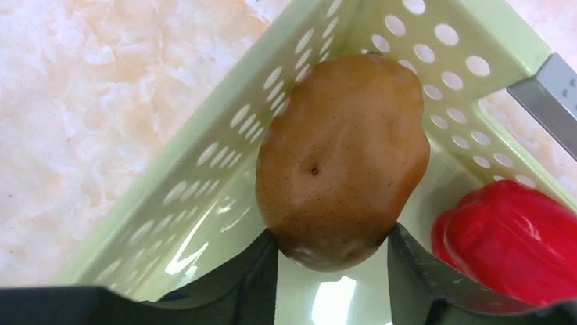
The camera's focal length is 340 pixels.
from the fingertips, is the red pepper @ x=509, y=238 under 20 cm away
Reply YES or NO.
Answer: YES
